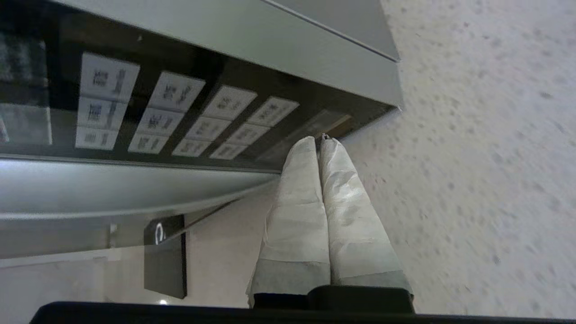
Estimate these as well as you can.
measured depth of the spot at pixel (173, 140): 133mm
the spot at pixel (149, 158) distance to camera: 143mm
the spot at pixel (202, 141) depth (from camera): 141mm
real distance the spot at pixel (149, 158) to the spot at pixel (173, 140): 21mm
